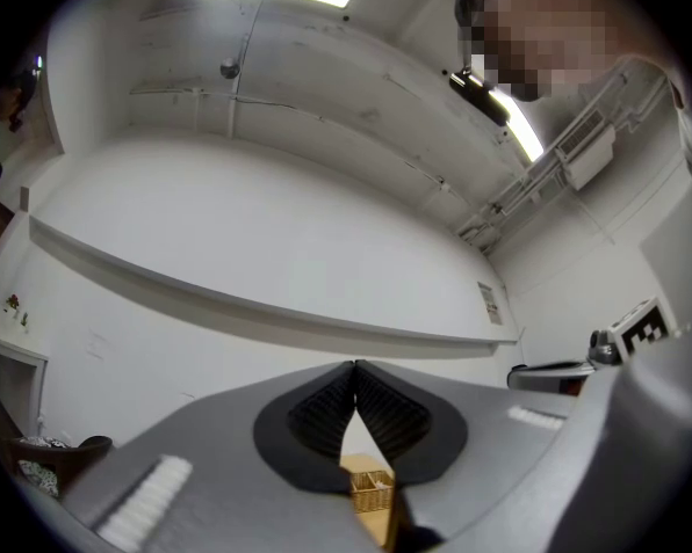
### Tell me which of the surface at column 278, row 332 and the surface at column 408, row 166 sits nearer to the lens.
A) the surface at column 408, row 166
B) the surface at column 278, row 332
B

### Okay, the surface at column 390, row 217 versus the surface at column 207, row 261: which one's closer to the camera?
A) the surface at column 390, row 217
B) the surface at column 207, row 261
B

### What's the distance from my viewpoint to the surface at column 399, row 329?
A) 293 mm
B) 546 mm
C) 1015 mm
C

